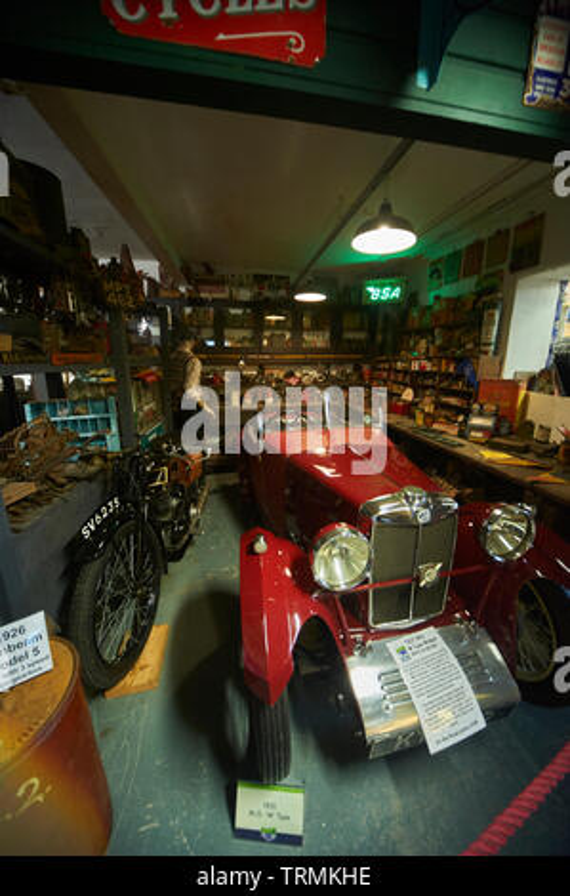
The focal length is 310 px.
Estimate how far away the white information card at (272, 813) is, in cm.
109.2
